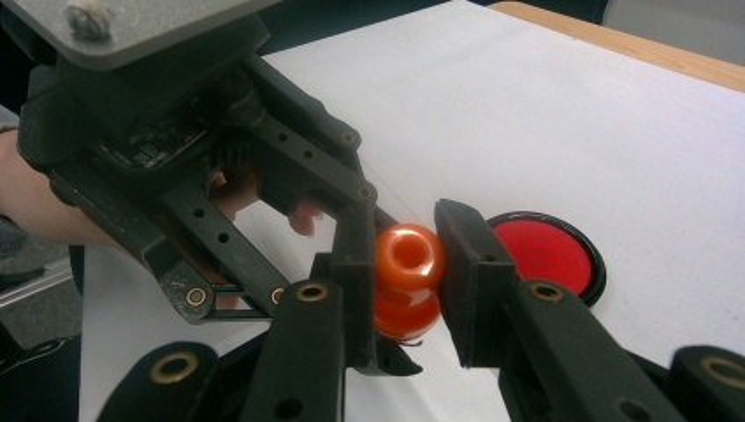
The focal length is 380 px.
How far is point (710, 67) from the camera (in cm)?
38.5
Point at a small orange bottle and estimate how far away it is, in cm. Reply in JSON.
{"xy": [410, 268], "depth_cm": 9.0}
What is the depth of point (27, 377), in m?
0.289
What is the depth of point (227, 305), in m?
0.112
